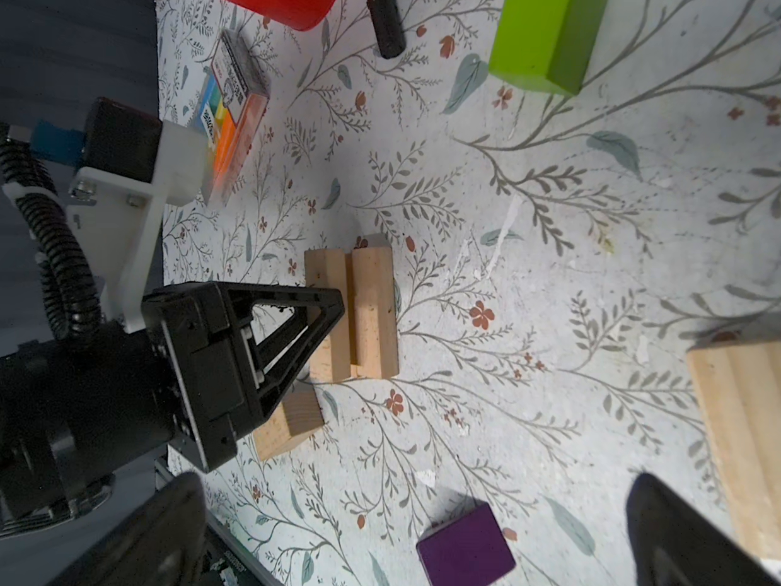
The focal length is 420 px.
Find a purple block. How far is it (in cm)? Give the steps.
Position in the image: (466, 556)
Endpoints: (428, 578), (502, 535)
Span in pixels = sqrt((502 - 428)**2 + (578 - 535)**2) = 86 px
Real span ~ 4.1 cm
Depth = focal length * real span / span in pixels = 420 * 4.1 / 86 = 20.0 cm
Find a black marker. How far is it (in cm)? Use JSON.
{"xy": [382, 4], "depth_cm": 25.2}
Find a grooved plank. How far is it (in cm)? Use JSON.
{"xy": [323, 261], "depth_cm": 26.7}
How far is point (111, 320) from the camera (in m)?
0.187
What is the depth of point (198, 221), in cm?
50.6
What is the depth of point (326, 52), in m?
0.315
